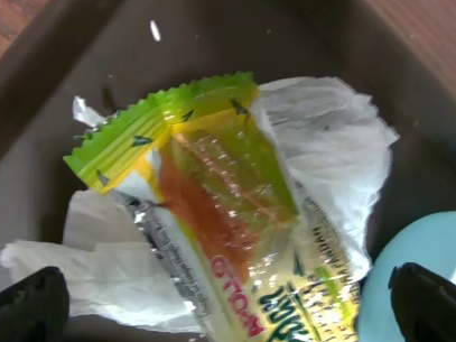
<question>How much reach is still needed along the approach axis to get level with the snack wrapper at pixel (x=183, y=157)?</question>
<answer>Still 0.02 m.</answer>
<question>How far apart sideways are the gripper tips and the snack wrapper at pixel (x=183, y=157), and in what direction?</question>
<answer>It comes to 0.01 m to the left.</answer>
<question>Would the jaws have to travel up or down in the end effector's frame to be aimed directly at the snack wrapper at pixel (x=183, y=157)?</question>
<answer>Move up.</answer>
